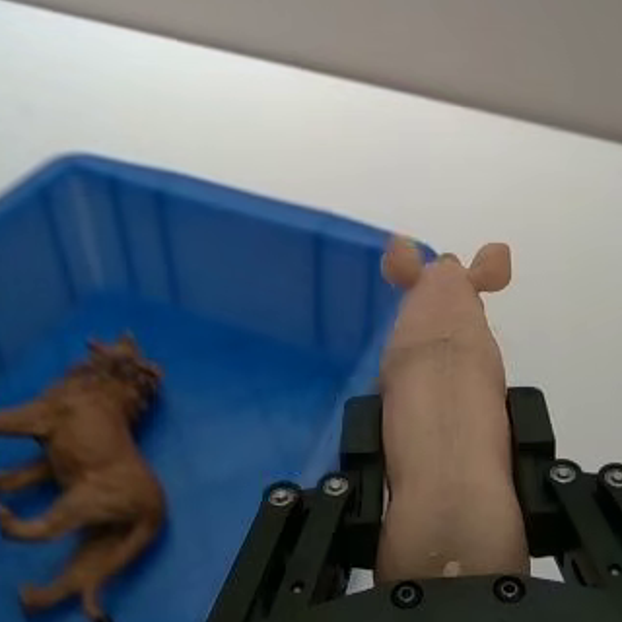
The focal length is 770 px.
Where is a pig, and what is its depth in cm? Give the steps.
Position in the image: (442, 378)
Edges: (383, 410), (504, 410)
Size in the image = 504 - 383 = 121 px
Actual size ≈ 2.5 cm
Distance from the camera = focal length · actual size / size in the image = 770 · 2.5 / 121 = 15.9 cm
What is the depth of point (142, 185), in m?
0.32
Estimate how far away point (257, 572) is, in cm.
12.5
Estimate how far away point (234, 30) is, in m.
0.58
